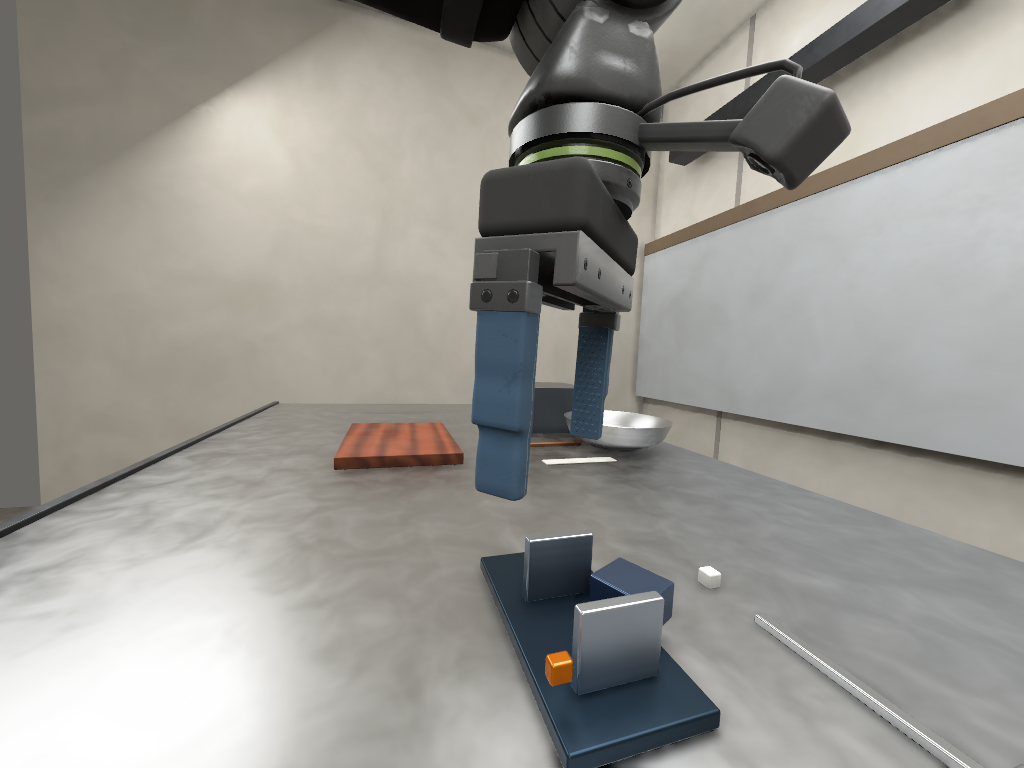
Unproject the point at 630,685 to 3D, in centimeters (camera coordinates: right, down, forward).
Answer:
(7.4, 18.9, 24.0)

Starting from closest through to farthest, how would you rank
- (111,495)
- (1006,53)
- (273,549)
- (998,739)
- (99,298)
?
(998,739), (273,549), (111,495), (1006,53), (99,298)

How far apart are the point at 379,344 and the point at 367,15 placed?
1.730 meters

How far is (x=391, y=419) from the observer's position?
3.901 feet

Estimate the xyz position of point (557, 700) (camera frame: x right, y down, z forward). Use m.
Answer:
(0.027, 0.187, 0.227)

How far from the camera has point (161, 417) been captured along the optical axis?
1.905 m

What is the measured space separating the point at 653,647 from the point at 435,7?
361mm

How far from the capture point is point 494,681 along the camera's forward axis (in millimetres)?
253

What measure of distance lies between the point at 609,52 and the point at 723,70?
2791mm

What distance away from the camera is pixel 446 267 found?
7.415 ft

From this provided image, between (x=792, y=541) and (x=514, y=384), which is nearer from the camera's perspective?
(x=514, y=384)

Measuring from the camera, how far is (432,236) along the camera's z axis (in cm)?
222.2

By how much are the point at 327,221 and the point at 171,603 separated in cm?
215.0

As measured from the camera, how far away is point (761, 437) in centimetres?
187.8

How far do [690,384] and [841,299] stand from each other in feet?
2.752

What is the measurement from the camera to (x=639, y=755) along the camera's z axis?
20.9cm

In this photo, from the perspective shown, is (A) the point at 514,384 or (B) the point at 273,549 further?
(B) the point at 273,549

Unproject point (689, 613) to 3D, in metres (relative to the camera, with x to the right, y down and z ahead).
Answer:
(0.153, 0.197, 0.330)

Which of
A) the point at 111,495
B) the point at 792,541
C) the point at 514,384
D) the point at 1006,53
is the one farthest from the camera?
the point at 1006,53

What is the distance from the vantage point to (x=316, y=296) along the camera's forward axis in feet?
6.781

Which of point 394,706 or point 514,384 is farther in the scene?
point 394,706

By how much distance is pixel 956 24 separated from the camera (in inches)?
49.28

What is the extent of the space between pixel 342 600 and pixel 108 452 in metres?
2.367
